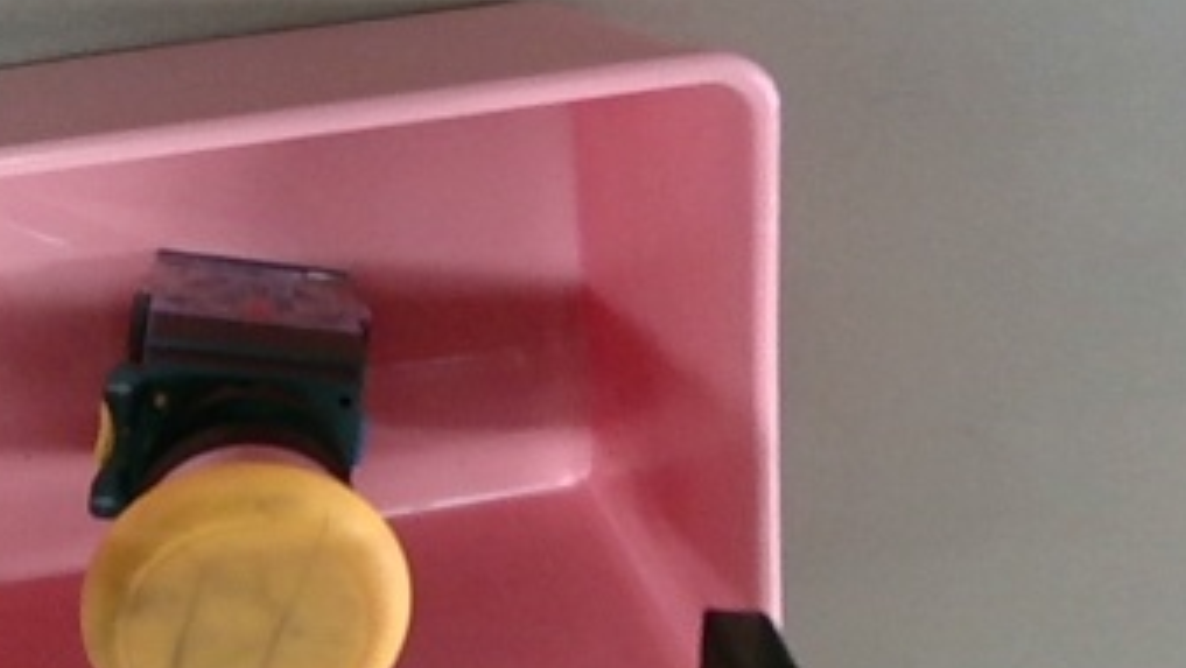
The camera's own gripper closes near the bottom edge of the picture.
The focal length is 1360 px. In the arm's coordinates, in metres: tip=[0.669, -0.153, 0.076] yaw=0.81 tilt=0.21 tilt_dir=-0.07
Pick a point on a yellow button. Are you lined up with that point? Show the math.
Yellow button: pixel (250, 582)
Spot straight below the gripper: (315, 645)
Offset right in the image ≈ -0.007 m
Offset up in the image ≈ 0.012 m
Image right, in the arm's axes = (cos(yaw), sin(yaw)) = (cos(0.81), sin(0.81)) = (0.689, 0.724)
Image up, in the arm's axes = (-sin(yaw), cos(yaw)) = (-0.724, 0.689)
Move = offset right × image right + offset up × image up = -0.007 × (0.689, 0.724) + 0.012 × (-0.724, 0.689) = (-0.014, 0.003) m
Target = tip + move = (0.669, -0.153) + (-0.014, 0.003) = (0.655, -0.150) m
Length of the move = √((-0.014)² + 0.003²) = 0.014 m
Lined up (within 0.02 m)? 0.014 < 0.02, so yes
